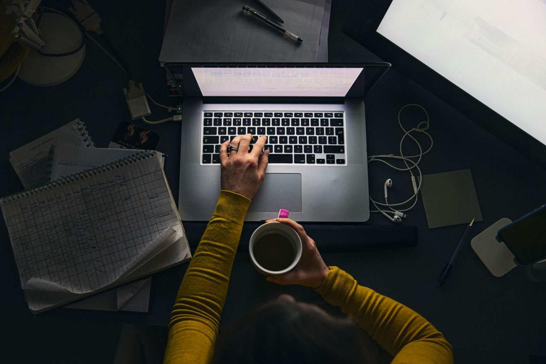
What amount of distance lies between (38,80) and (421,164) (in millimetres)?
917

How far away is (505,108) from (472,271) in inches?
13.5

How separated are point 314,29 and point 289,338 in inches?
25.2

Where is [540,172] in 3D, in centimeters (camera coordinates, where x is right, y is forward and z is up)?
(61, 82, 2)

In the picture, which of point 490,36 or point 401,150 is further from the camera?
point 401,150

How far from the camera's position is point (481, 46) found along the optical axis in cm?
61

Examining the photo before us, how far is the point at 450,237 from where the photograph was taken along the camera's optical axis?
31.2 inches

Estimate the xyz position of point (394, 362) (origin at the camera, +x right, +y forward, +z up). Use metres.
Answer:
(0.22, 0.66, -0.33)

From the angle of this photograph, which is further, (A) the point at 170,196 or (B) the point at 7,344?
(B) the point at 7,344

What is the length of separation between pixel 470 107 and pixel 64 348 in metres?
1.31

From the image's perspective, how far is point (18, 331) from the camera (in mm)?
1115

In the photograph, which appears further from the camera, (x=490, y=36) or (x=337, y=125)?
(x=337, y=125)

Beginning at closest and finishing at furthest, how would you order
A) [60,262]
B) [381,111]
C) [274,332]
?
[274,332] → [60,262] → [381,111]

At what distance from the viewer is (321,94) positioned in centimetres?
82

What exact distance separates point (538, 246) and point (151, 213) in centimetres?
78

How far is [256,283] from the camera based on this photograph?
30.1 inches

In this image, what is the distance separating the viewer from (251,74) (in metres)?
0.71

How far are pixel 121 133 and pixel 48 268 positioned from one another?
0.32 meters

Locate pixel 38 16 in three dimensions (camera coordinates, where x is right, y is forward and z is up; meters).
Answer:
(-0.55, 0.85, 0.39)

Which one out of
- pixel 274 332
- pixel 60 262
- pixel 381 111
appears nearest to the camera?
pixel 274 332

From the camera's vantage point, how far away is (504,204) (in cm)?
81

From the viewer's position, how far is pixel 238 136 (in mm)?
804

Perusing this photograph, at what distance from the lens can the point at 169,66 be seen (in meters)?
0.66
